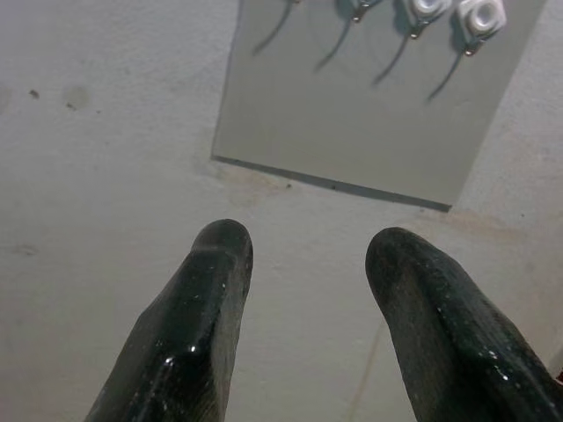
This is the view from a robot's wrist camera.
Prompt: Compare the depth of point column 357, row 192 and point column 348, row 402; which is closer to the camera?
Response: point column 357, row 192

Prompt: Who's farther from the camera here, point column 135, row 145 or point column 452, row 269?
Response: point column 135, row 145

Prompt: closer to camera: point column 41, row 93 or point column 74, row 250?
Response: point column 41, row 93

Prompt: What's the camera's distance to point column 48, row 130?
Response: 36.4 centimeters

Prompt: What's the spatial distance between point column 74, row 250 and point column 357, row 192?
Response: 34.0 centimeters

